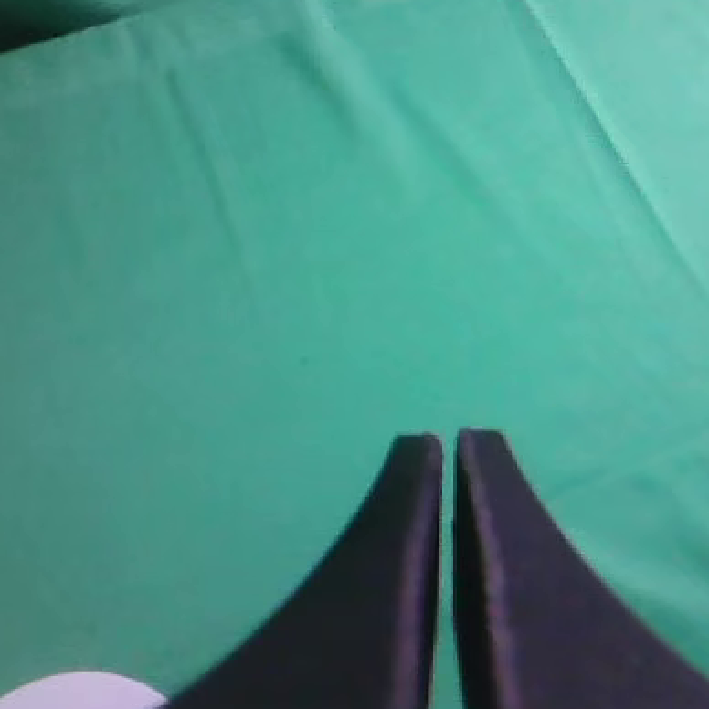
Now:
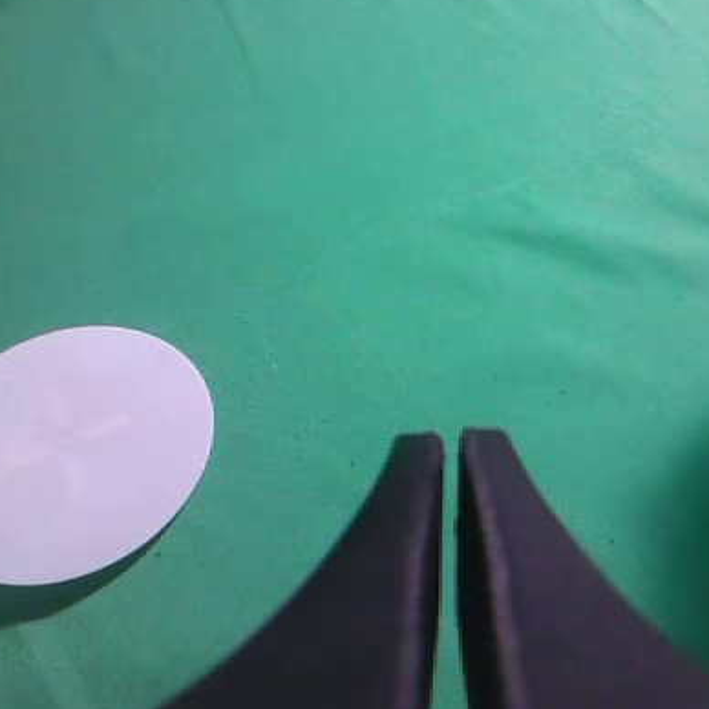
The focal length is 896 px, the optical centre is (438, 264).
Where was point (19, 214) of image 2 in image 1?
out of view
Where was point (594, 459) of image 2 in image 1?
out of view
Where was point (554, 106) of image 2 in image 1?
[574, 382]
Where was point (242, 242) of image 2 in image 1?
[238, 535]
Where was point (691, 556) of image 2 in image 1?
out of view
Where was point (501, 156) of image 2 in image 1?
[517, 446]
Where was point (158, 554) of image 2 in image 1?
out of view
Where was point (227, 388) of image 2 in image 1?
out of view
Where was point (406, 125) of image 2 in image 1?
[416, 384]
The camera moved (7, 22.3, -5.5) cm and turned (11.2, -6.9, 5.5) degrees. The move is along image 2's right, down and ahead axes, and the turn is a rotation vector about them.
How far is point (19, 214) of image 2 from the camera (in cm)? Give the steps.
Same point in image 1: out of view, so can't triangulate
Depth ≈ 48.3 cm
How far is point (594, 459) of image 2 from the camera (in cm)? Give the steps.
Same point in image 1: out of view, so can't triangulate
Depth ≈ 35.0 cm
